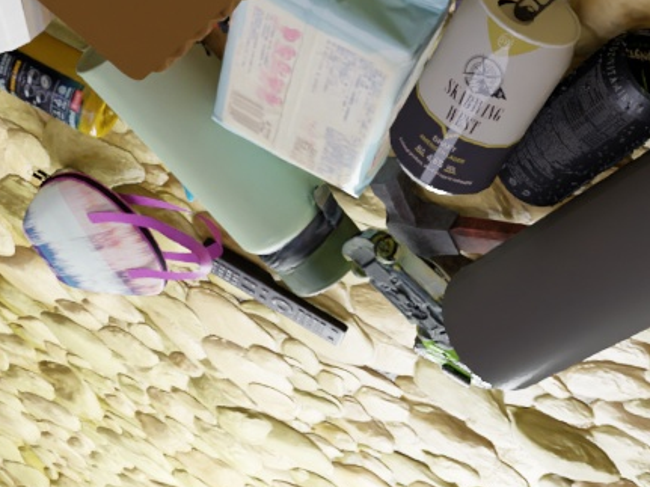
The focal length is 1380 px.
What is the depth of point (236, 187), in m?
0.895
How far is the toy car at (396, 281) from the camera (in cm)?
92.5
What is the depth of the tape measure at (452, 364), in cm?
100.8
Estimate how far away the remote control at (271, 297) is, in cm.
112.4
